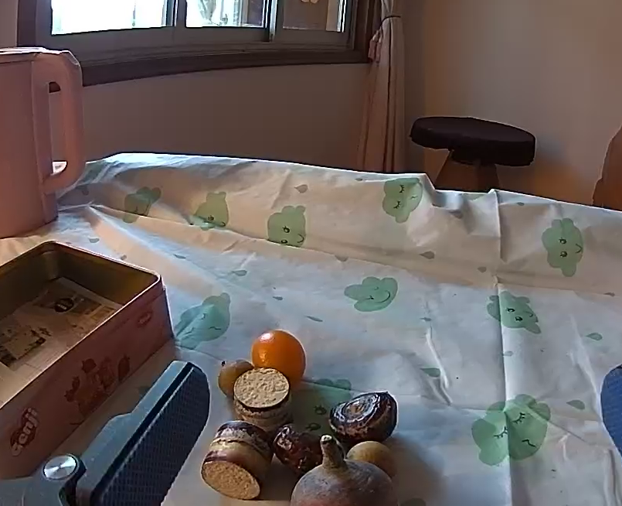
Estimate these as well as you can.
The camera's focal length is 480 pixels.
Length of the straight line joining the point at 392,163 and the point at 561,302, in feet? No need to be exact. Digits only.
7

ok so the point at 561,302 and the point at 165,8, which one is further away from the camera in this shot
point at 165,8

If I'm looking through this camera, how far away is the point at 547,163, in feet? No need to be exact. Digits only.
7

Estimate the distance that separates the point at 408,158 and the point at 354,248. I need it in feet. No need to be exact. Digits only.
7

Which is closer to where the photo was taken from, the point at 354,248 or the point at 184,419?
point at 184,419

